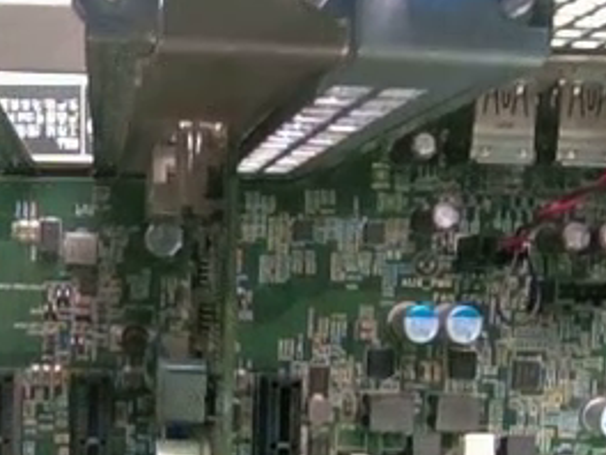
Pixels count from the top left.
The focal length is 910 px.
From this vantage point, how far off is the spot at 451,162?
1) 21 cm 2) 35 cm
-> 1
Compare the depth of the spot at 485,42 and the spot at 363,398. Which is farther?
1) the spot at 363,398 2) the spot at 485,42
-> 1
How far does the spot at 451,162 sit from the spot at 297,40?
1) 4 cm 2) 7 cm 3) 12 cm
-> 3
